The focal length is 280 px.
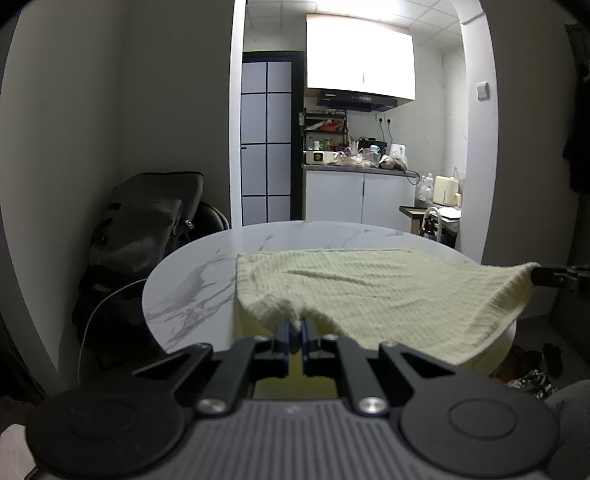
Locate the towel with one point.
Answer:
(369, 295)

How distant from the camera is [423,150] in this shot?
8.107 ft

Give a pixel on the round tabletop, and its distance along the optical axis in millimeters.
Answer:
(192, 281), 359 millimeters

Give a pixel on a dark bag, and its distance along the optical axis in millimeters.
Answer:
(144, 225), 741 millimeters

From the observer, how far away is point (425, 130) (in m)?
2.397

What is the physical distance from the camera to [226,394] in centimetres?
6.3

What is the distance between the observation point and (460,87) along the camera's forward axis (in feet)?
6.315

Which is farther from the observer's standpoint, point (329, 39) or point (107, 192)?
point (329, 39)

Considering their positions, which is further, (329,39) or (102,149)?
(329,39)

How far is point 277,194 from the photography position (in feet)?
8.922

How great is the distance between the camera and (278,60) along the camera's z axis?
217.3 centimetres

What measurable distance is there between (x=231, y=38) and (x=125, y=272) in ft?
2.959

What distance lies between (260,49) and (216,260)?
2710 mm

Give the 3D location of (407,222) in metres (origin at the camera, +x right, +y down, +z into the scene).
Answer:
(1.025, -0.346, 2.267)

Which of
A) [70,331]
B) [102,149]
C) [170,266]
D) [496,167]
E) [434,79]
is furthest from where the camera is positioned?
[434,79]

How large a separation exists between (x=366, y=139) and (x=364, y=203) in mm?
686

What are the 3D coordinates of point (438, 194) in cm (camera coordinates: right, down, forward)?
(128.9, -58.6, 210.7)

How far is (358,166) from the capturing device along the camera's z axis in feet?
6.864

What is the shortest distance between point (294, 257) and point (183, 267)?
17.3 cm

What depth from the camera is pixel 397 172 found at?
2083 millimetres
